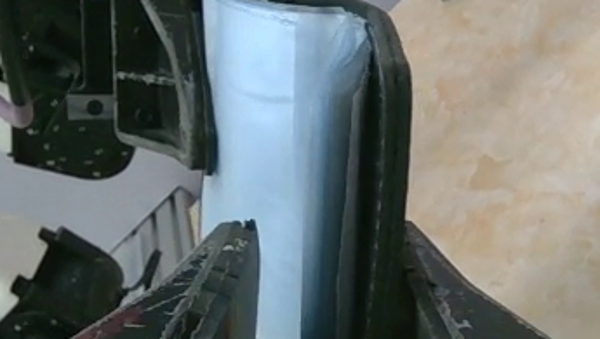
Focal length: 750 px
### Could you check if the spot at <520, 42> is closer to the camera than 110 cm? Format: JSON
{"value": true}

### Tell me the distance from the viewpoint to the spot at <348, 252>. (Unit: centimetres) Round it. Format: JSON
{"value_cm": 12}

### Are the camera and the spot at <199, 327> separated by more than 20 cm? Format: JSON
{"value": false}

### Which is nearer to the camera, would you say: the spot at <272, 103> or the spot at <359, 322>? Format: JSON
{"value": "spot at <359, 322>"}

### From the camera, how far is the spot at <105, 303> in centimetres? Round it. Format: JSON
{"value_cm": 53}

### Estimate the distance from the camera to the spot at <538, 324>. (Unit: centimetres) Round it. Format: JSON
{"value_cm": 38}

